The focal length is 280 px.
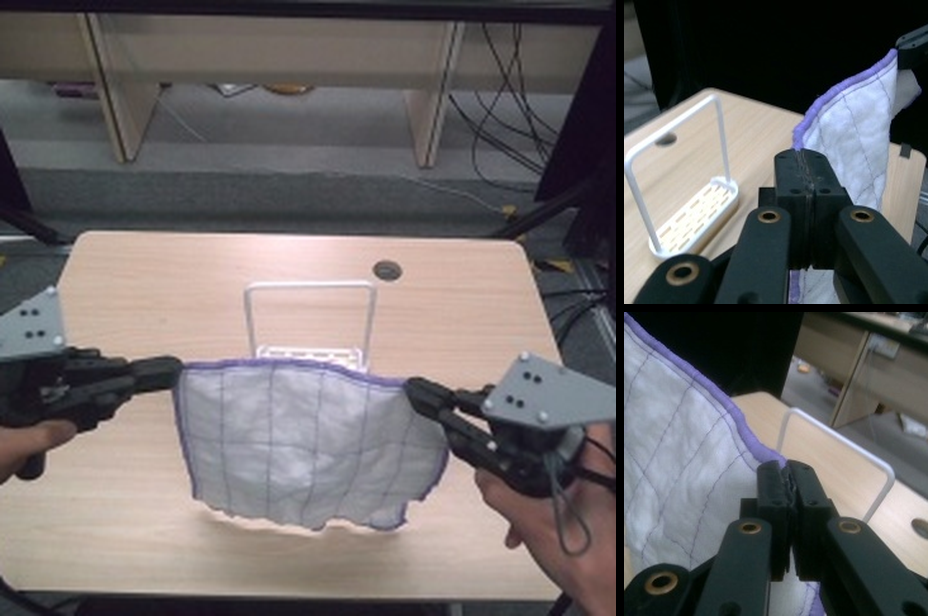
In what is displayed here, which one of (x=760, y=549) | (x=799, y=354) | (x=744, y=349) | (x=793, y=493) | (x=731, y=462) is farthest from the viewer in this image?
(x=799, y=354)

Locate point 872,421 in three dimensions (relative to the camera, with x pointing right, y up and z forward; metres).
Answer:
(0.768, 0.339, 2.252)

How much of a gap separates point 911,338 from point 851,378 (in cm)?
69.2

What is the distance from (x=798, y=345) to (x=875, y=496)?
174.1 cm

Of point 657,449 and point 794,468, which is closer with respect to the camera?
point 794,468

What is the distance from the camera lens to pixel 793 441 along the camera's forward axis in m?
0.65

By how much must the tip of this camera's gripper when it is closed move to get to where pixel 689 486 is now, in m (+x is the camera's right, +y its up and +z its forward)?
(-0.053, -0.007, 0.050)

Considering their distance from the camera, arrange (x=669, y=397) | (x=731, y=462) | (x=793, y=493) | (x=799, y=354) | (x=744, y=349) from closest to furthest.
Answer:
1. (x=793, y=493)
2. (x=731, y=462)
3. (x=669, y=397)
4. (x=744, y=349)
5. (x=799, y=354)

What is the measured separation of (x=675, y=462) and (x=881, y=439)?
6.821ft

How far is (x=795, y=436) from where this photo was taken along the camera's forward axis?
67.0 centimetres

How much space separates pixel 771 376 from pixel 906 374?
75.0 cm

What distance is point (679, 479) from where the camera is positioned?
169 millimetres

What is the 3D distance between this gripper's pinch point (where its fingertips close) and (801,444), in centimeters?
54.4

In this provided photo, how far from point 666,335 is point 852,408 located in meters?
1.35

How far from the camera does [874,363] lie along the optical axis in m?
1.68

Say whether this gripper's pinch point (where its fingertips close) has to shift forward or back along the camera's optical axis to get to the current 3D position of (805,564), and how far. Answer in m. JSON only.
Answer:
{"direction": "back", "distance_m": 0.033}

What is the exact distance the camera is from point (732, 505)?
5.63 inches

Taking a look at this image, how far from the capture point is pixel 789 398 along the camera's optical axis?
89.85 inches

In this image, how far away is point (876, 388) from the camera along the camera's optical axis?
5.662 ft

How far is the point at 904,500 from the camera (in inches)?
22.66

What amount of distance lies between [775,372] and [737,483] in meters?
1.50

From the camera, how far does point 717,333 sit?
132.5 centimetres

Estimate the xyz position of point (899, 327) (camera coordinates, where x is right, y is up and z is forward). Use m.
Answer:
(0.504, 0.559, 1.160)

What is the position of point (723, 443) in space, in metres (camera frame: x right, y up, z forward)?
(-0.028, 0.011, 0.147)

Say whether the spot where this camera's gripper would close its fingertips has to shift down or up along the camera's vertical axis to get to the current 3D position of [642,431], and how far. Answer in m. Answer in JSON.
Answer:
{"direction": "up", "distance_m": 0.029}

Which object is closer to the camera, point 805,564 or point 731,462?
point 805,564

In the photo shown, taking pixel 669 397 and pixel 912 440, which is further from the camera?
pixel 912 440
